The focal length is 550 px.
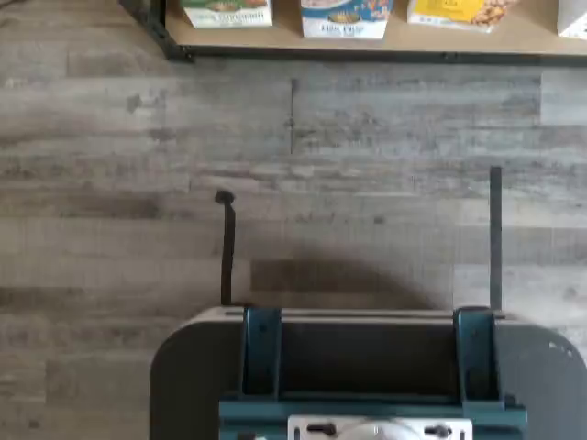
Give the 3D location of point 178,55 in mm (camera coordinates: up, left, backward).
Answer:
(294, 207, -935)

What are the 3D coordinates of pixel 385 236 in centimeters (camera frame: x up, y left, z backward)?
(-1.0, -14.6, -95.8)

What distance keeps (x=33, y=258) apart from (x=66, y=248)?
62 mm

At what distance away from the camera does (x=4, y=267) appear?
0.999 metres

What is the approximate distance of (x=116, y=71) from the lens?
0.984m

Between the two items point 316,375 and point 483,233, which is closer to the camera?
point 316,375

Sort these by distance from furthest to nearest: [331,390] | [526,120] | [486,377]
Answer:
[526,120] → [331,390] → [486,377]

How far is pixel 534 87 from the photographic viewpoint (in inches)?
37.13

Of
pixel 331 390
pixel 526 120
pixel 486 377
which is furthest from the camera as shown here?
pixel 526 120

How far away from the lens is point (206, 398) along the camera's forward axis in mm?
651

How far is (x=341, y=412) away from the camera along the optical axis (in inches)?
22.96

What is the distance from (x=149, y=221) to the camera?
3.227 feet

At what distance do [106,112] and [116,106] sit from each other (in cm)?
1.9

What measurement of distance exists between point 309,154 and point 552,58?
0.421 m

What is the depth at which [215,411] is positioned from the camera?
2.133 feet

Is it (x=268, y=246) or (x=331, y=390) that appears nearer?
(x=331, y=390)

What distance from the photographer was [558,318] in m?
0.942

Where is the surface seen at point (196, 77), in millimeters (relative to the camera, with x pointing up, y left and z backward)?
(268, 184, -975)

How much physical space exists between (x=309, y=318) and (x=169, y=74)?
1.811 feet

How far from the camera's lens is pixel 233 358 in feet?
2.121

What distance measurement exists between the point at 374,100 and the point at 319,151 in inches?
5.08

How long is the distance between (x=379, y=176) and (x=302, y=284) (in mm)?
231

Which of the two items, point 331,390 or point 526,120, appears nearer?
point 331,390
